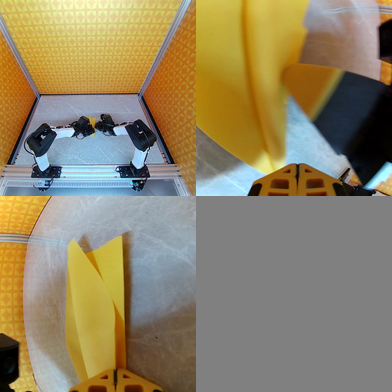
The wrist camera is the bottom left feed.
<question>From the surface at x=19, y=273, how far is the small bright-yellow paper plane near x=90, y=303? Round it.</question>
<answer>26 in</answer>
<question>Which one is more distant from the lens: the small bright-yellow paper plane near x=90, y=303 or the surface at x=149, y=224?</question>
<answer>the small bright-yellow paper plane near x=90, y=303</answer>
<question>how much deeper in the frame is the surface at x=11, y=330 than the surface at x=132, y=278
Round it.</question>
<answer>19 in</answer>
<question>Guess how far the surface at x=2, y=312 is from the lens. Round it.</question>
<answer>21 in</answer>
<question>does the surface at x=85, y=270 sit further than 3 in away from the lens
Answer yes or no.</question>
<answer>yes</answer>
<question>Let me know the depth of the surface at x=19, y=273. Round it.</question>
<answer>24 in</answer>
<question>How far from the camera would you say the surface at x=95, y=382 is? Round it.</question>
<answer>3 in</answer>
